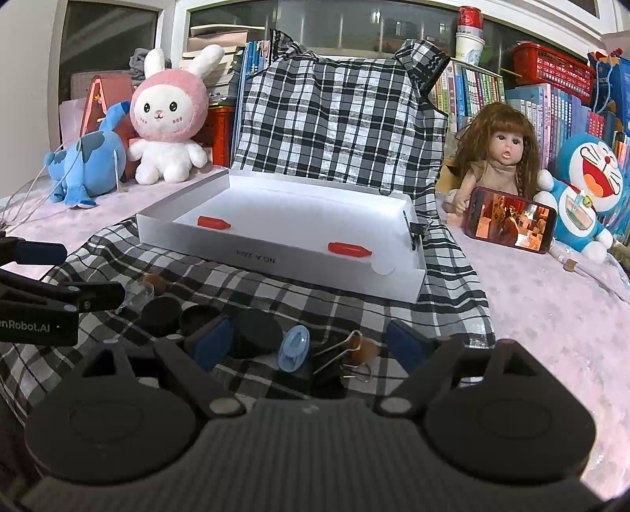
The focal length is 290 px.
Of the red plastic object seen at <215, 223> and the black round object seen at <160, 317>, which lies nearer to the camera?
The black round object
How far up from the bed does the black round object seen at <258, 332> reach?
1.6 cm
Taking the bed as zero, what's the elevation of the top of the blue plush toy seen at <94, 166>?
14.4 cm
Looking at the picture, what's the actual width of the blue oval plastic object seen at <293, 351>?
1.8 cm
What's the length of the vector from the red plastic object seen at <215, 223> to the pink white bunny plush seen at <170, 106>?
29.9 cm
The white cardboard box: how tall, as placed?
3.5 cm
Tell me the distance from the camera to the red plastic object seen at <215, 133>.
58.4 cm
